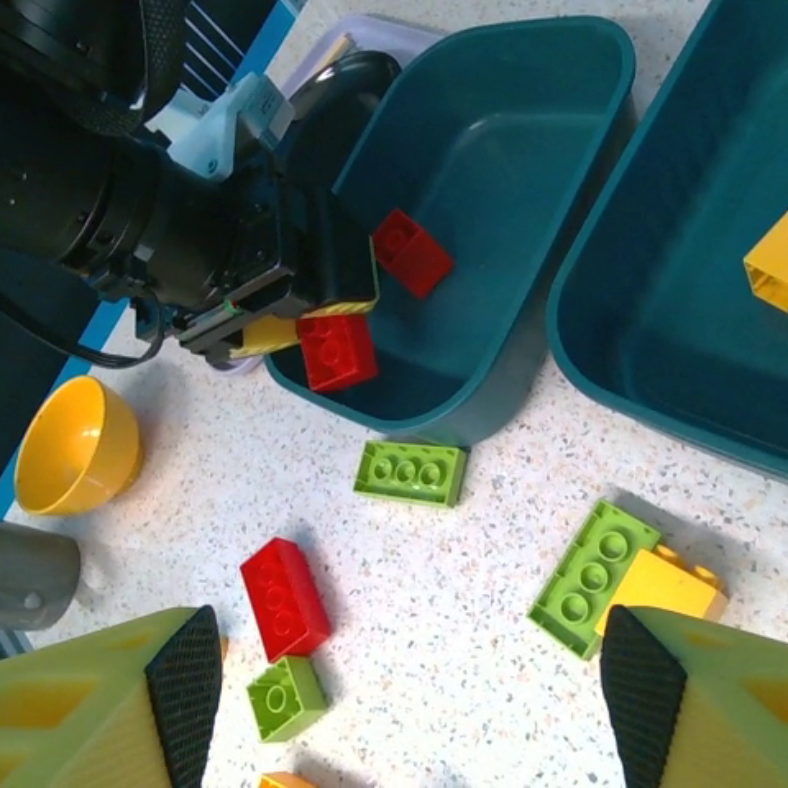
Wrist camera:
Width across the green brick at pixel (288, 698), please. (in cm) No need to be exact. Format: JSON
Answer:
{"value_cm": 4}
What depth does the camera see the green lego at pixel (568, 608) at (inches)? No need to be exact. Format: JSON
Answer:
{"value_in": 11}
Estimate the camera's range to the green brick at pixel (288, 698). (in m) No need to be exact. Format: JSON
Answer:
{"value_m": 0.33}
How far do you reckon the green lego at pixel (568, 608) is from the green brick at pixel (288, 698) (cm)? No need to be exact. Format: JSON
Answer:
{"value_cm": 16}
